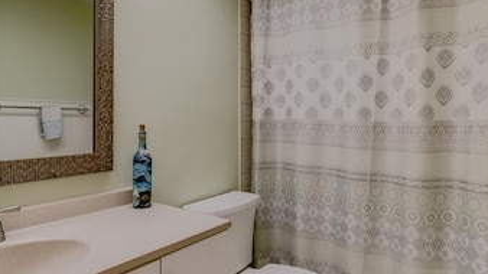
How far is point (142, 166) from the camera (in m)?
1.34
